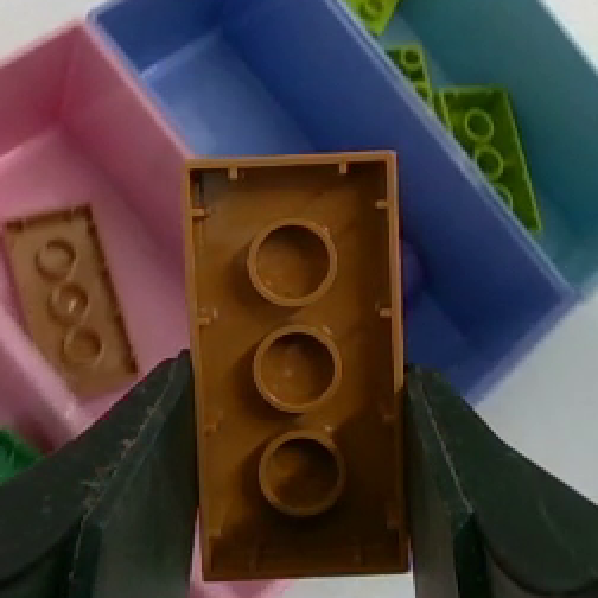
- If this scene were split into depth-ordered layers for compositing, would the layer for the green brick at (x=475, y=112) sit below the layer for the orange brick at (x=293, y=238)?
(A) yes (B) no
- A
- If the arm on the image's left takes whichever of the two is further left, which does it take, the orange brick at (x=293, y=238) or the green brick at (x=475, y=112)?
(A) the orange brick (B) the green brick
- A
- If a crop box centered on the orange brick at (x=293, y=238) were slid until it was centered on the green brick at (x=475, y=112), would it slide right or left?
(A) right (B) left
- A
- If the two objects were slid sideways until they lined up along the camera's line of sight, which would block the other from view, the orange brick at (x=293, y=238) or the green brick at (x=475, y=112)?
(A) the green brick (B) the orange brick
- B
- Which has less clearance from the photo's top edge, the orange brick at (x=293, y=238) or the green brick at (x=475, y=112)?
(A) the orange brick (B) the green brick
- B
